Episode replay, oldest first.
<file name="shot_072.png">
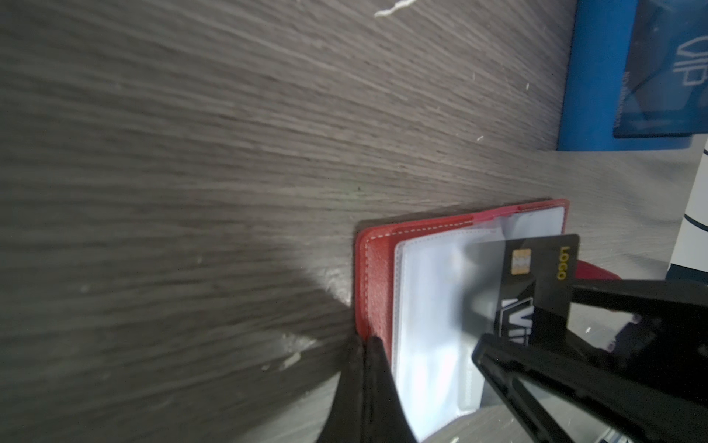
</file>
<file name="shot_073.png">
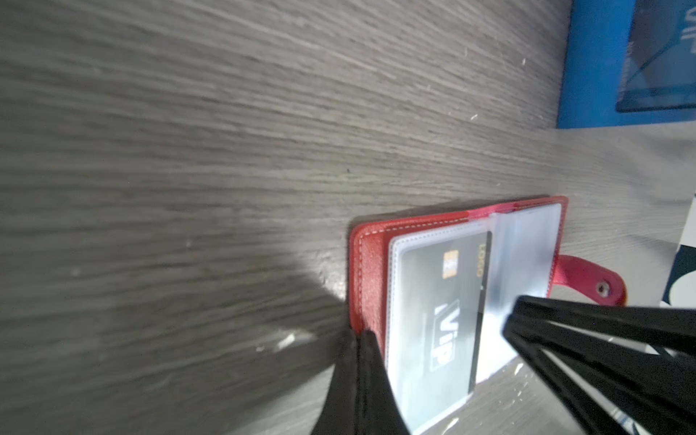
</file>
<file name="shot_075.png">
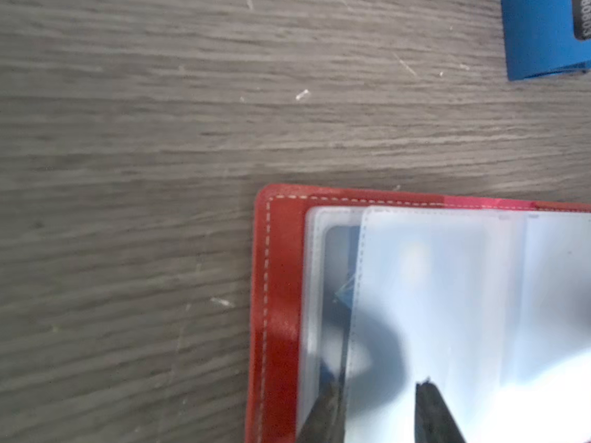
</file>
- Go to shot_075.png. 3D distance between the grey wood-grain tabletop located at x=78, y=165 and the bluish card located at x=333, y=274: 64 mm.
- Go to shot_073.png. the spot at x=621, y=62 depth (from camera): 121 mm.
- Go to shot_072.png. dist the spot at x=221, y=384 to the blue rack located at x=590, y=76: 210 mm.
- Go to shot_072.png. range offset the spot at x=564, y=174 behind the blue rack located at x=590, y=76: 28 mm.
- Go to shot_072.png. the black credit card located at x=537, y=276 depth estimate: 113 mm.
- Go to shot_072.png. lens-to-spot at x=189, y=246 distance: 61 mm.
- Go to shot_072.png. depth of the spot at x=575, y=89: 137 mm.
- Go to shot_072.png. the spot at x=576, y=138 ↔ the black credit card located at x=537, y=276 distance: 85 mm.
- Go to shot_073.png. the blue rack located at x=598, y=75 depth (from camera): 126 mm.
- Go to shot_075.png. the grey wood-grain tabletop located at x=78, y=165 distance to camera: 90 mm.
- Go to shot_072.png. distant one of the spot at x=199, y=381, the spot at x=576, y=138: The spot at x=576, y=138.
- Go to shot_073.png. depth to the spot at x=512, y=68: 112 mm.
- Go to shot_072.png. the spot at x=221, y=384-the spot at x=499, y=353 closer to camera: The spot at x=221, y=384.
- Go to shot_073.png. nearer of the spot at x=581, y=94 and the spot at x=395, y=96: The spot at x=395, y=96.
